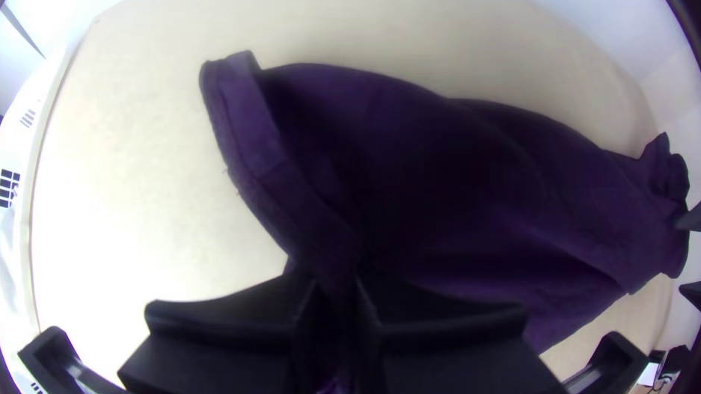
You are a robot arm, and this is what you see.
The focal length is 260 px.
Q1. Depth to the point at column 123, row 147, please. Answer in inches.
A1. 4.6 in

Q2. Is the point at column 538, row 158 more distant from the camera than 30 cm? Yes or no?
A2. no

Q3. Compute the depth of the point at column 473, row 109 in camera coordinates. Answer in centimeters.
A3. 14.8 cm

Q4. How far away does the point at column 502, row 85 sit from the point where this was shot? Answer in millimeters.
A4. 157 mm

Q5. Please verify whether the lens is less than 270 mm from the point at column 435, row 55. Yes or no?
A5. yes

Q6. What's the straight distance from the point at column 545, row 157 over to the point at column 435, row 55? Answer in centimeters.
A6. 11.1 cm

